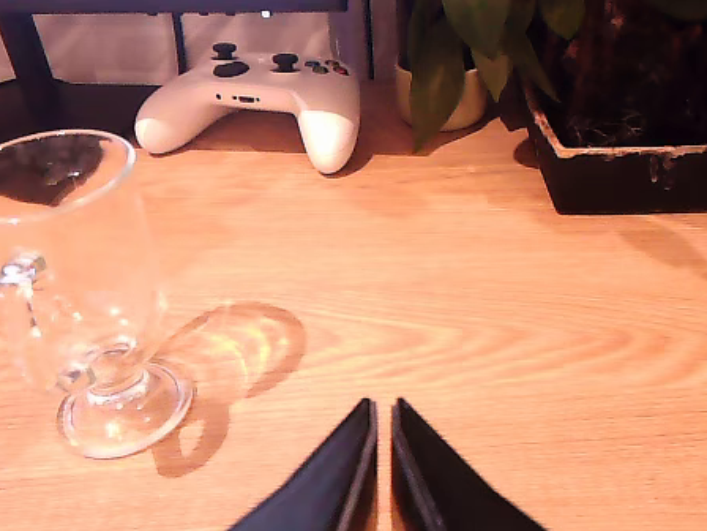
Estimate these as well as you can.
The estimated depth of the point at (655, 259) from the camera is 365 millimeters.
Depth-wise, of the point at (63, 210) and the point at (317, 313), the nearer is the point at (63, 210).
The depth of the point at (564, 440) minus the depth of the point at (475, 492) comes out to 182 millimeters.
Of the point at (115, 210) and the point at (297, 501), the shallower in depth is the point at (297, 501).
